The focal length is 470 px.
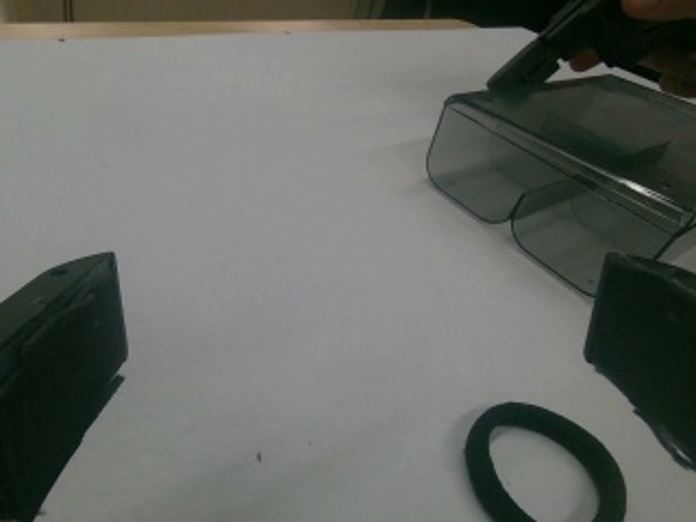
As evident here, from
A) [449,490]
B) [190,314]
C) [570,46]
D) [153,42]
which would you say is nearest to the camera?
[449,490]

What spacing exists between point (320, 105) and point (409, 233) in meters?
0.146

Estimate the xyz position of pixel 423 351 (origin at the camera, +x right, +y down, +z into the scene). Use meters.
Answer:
(0.027, 0.033, 0.174)

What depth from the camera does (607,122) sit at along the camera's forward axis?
270mm

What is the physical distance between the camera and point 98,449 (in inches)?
4.67

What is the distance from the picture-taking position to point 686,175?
0.229 m

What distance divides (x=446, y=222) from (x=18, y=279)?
0.625 feet

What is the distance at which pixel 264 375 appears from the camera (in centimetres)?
14.9

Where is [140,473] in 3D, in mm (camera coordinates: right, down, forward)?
(-54, 55, 117)

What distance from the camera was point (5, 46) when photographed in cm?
29.7

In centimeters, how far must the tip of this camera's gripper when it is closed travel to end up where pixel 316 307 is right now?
6.7

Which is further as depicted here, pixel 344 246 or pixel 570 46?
pixel 570 46

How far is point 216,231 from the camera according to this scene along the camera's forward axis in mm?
199

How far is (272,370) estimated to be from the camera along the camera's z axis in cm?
15.2

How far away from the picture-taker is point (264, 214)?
0.216m

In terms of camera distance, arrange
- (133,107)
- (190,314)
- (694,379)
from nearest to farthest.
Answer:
(694,379)
(190,314)
(133,107)

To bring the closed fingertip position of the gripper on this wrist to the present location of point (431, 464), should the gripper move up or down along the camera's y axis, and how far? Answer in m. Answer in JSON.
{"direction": "down", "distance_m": 0.053}

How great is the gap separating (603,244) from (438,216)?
74 mm

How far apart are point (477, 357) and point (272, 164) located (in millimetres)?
145

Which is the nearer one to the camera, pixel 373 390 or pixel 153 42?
pixel 373 390

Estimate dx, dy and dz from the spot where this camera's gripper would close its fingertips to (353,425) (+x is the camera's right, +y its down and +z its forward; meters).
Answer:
(0.002, 0.044, 0.031)

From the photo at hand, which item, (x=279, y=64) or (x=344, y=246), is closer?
(x=344, y=246)

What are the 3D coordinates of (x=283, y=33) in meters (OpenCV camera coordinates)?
(-0.063, -0.220, 0.449)

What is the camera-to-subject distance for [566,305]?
214 millimetres

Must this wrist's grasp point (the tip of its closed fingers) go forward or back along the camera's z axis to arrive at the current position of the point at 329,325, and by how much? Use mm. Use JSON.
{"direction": "forward", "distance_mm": 60}

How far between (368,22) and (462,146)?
42.0 cm

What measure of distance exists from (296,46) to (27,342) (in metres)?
0.418
